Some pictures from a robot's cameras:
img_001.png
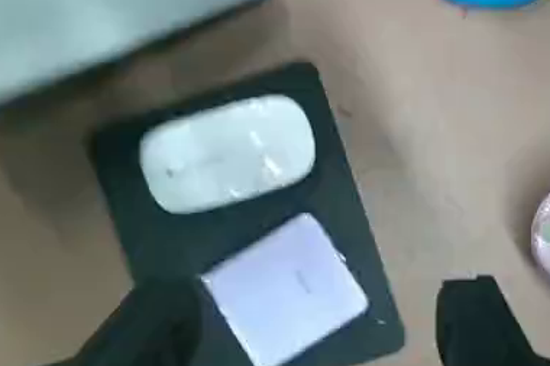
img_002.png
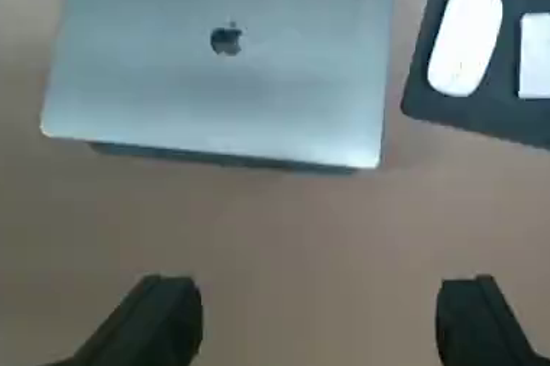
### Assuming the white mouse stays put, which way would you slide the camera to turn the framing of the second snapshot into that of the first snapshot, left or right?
right

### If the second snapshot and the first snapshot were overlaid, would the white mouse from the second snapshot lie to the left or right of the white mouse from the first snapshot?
right

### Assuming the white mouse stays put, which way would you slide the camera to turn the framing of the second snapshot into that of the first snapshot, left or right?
right

